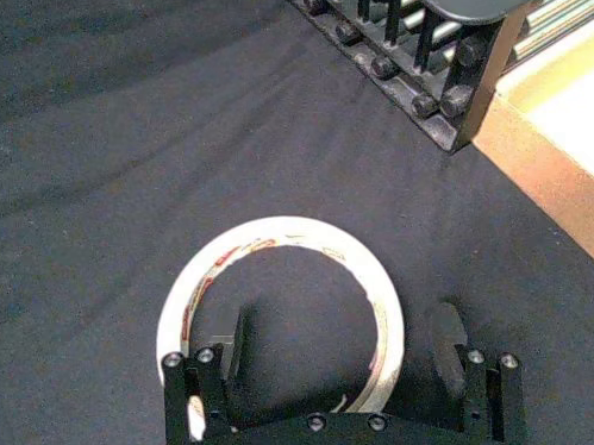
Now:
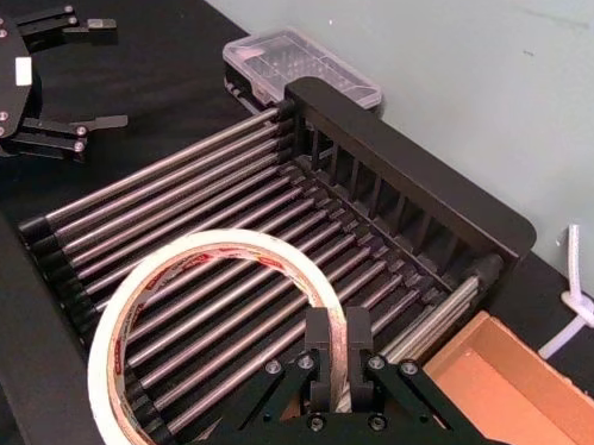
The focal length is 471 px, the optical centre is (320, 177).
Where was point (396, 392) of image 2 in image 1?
on the gripper
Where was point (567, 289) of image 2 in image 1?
out of view
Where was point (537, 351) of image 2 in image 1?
out of view
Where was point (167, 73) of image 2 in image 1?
out of view
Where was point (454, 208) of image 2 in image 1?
out of view
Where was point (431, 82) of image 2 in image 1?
out of view
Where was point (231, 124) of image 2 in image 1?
out of view
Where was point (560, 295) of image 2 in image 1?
out of view
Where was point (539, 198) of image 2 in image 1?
out of view
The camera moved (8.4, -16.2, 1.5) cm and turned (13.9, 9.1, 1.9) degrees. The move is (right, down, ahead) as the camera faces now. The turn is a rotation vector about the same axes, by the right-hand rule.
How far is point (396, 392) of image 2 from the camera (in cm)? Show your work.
Same point in image 1: it moves with the camera, so can't triangulate
Depth ≈ 14.5 cm
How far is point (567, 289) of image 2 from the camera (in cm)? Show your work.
Same point in image 1: out of view, so can't triangulate
Depth ≈ 35.3 cm
